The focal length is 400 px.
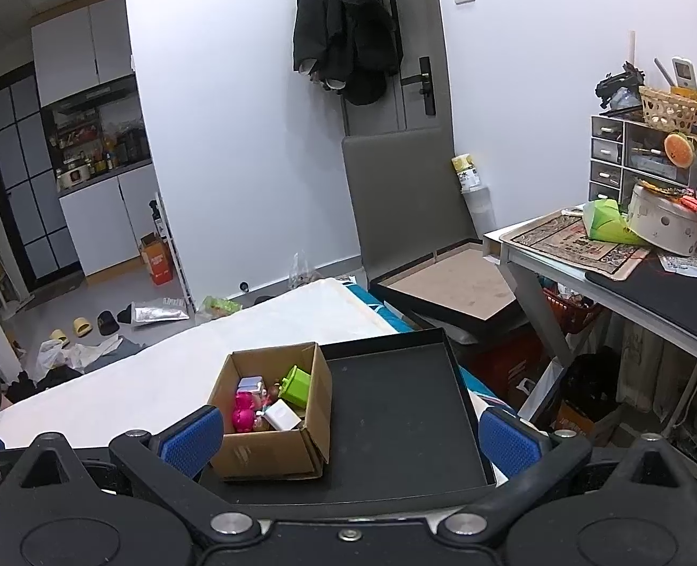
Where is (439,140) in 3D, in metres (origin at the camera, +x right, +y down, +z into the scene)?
(0.289, -0.462, 1.200)

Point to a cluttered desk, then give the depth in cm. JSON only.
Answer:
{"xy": [659, 292], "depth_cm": 38.6}

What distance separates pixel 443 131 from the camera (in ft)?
3.964

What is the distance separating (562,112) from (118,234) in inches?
115.91

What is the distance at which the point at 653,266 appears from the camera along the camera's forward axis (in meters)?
0.437

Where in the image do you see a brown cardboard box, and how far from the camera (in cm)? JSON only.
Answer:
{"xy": [275, 450], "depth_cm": 46.2}

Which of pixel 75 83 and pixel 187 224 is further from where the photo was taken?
pixel 75 83

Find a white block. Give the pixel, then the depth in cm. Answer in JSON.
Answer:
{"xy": [284, 416], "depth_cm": 58.0}

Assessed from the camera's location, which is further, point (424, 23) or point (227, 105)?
point (227, 105)

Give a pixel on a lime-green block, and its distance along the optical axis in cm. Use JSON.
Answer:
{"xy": [297, 386], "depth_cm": 60.4}

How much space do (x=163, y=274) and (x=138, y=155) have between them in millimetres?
1070

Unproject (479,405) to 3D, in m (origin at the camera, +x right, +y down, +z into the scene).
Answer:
(0.206, 0.189, 0.577)

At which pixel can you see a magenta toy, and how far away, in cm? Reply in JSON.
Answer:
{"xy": [244, 413], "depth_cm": 58.9}

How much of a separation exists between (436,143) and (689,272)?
91.6 centimetres

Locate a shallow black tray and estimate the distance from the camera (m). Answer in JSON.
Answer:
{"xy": [403, 405], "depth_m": 0.618}

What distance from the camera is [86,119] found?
8.488 feet

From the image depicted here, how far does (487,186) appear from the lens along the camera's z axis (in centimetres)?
119.3

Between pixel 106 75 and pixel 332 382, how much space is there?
2.963 meters

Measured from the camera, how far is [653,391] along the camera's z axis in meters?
0.624

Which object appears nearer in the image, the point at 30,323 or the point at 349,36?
the point at 349,36

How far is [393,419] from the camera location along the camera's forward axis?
0.593 meters

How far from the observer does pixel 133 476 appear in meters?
0.065

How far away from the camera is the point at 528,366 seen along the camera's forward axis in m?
0.998
